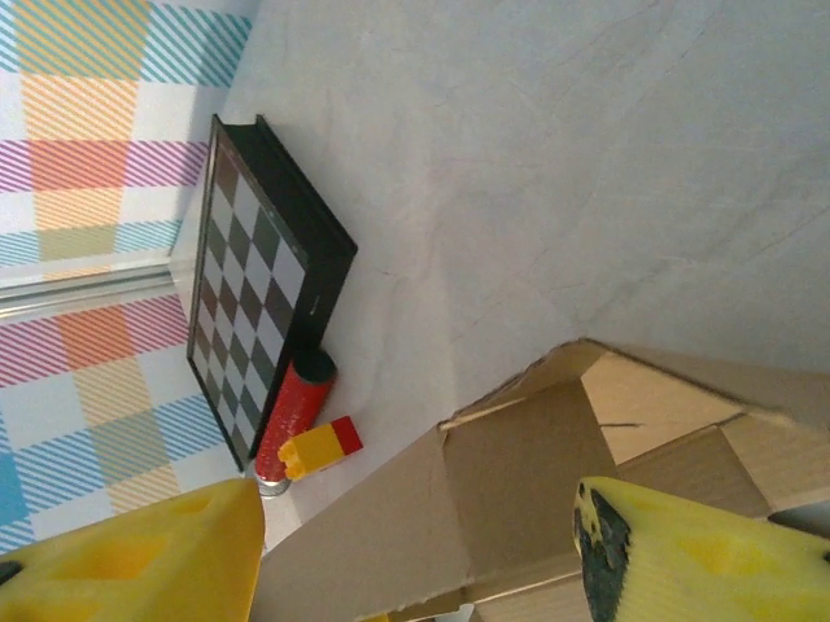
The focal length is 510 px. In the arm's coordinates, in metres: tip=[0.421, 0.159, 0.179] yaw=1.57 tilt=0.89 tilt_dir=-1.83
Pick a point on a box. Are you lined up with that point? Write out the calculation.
Box: at (474, 476)
Spot straight below the gripper: (742, 329)
Gap right in the picture ≈ -0.018 m
Gap up in the picture ≈ -0.017 m
Picture right, in the arm's axes = (cos(yaw), sin(yaw)) = (cos(1.57), sin(1.57)) = (0.001, 1.000)
Picture up, in the arm's axes = (-sin(yaw), cos(yaw)) = (-1.000, 0.001)
Move = gap right * picture right + gap up * picture up = -0.018 * (0.001, 1.000) + (-0.017) * (-1.000, 0.001) = (0.017, -0.018) m
Goal = tip + move = (0.421, 0.159) + (0.017, -0.018) = (0.438, 0.141) m
Length of the move = sqrt(0.017^2 + (-0.018)^2) = 0.025 m
Lined up (within 0.02 m)? 0.025 >= 0.02, so no
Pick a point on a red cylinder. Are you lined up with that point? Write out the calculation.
Red cylinder: at (313, 372)
Spot straight below the gripper: (742, 329)
Gap right in the picture ≈ -0.306 m
Gap up in the picture ≈ -0.100 m
Picture right, in the arm's axes = (cos(yaw), sin(yaw)) = (cos(1.57), sin(1.57)) = (0.001, 1.000)
Picture up, in the arm's axes = (-sin(yaw), cos(yaw)) = (-1.000, 0.001)
Move = gap right * picture right + gap up * picture up = -0.306 * (0.001, 1.000) + (-0.100) * (-1.000, 0.001) = (0.100, -0.306) m
Goal = tip + move = (0.421, 0.159) + (0.100, -0.306) = (0.521, -0.147) m
Length of the move = sqrt(0.100^2 + (-0.306)^2) = 0.322 m
Lined up (within 0.02 m)? 0.322 >= 0.02, so no
